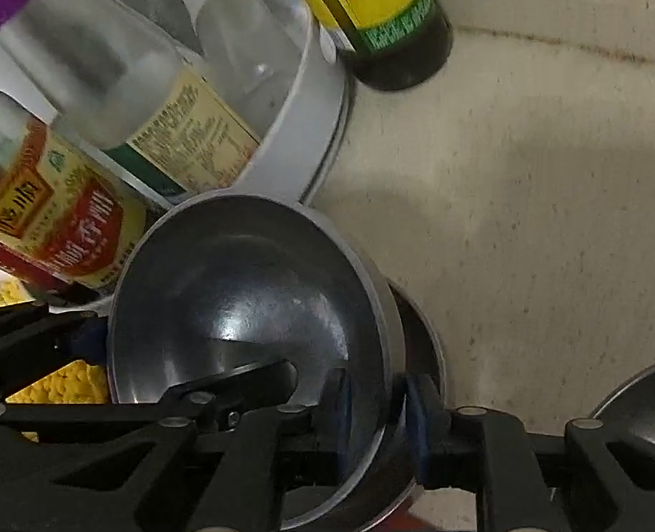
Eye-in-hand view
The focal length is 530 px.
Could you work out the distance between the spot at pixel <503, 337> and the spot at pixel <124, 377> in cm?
15.8 cm
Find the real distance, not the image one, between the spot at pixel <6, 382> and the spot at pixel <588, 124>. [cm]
29.3 cm
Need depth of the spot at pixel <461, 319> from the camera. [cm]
23.9 cm
